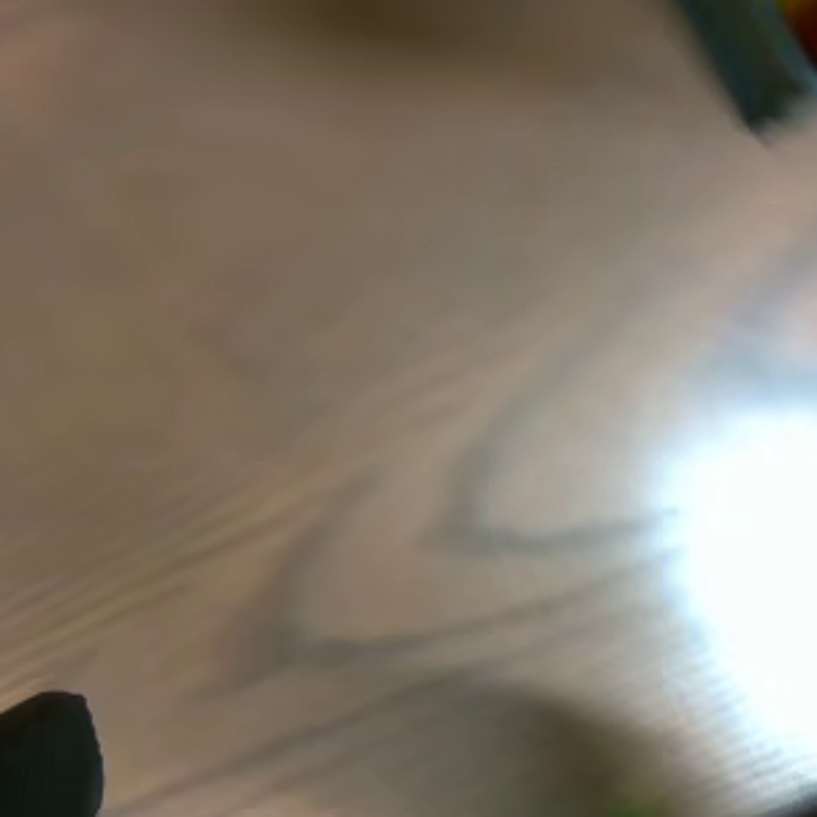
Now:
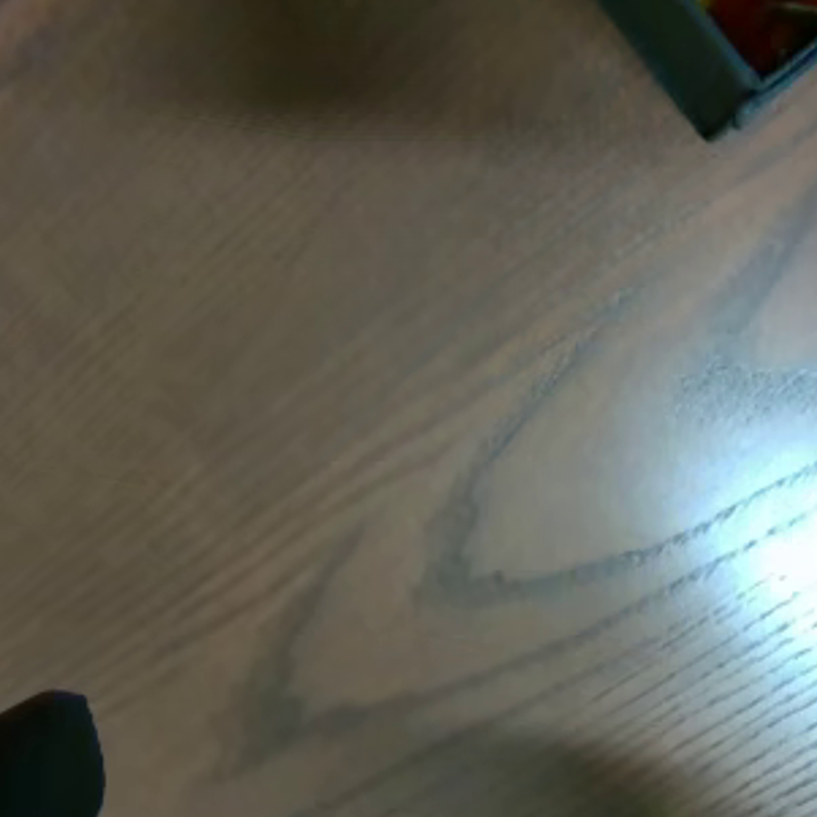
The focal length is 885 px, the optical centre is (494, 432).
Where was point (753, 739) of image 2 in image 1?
[722, 711]
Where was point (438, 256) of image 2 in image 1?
[482, 217]
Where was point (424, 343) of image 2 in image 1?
[459, 299]
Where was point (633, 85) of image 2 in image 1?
[688, 76]
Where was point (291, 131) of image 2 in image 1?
[357, 81]
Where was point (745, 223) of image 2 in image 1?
[776, 220]
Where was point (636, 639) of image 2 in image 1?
[624, 604]
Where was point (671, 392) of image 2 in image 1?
[687, 372]
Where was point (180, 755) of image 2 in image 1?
[174, 669]
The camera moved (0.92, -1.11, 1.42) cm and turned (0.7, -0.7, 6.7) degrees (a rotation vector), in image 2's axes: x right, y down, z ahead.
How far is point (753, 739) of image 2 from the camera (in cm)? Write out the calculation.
In image 1: (722, 711)
Lens distortion: small
Corrected for the turn = (722, 711) rotated by (-0.7, 0.7, -6.7) degrees = (766, 694)
Parallax in y = 694 - 739 = -45 px
Pixels from centre = 694 - 432 = 262 px
Depth = (focal length × move down - pixels from centre × move ahead) / parallax = (885 × (-1.11) - 262 × 1.42) / (-45) = (-982.35 - 372.04) / (-45) = -1354.39 / (-45) = 30.1 cm
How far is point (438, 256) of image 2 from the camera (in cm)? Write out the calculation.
In image 1: (482, 217)
Lens distortion: small
Corrected for the turn = (482, 217) rotated by (-0.7, 0.7, -6.7) degrees = (469, 231)
Parallax in x = 469 - 438 = 31 px
Pixels from centre = 469 - 494 = -25 px
Depth = (focal length × move right - pixels from centre × move ahead) / parallax = (885 × 0.92 - (-25) × 1.42) / 31 = (814.2 - (-35.5)) / 31 = 849.7 / 31 = 27.4 cm
